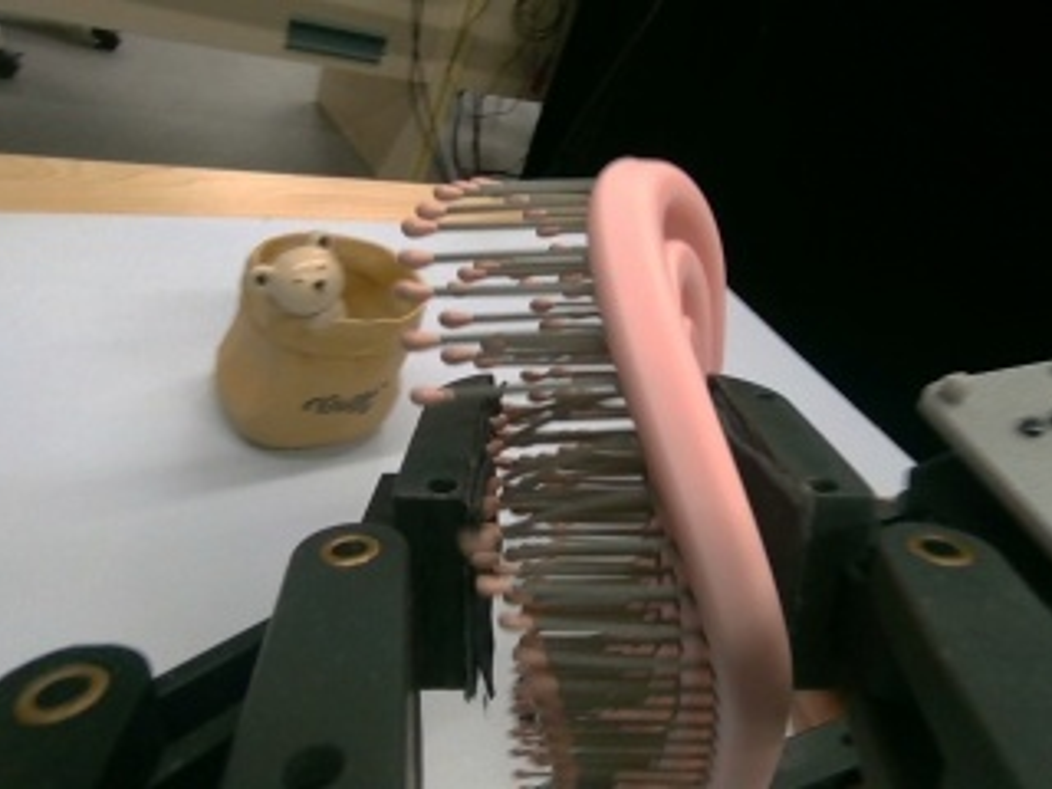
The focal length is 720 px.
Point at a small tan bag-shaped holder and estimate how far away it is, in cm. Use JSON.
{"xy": [307, 376], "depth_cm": 30.1}
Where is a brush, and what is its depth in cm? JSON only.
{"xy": [616, 547], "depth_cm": 8.5}
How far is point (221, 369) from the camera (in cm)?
32.0
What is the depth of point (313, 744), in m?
0.049
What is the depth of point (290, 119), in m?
1.989
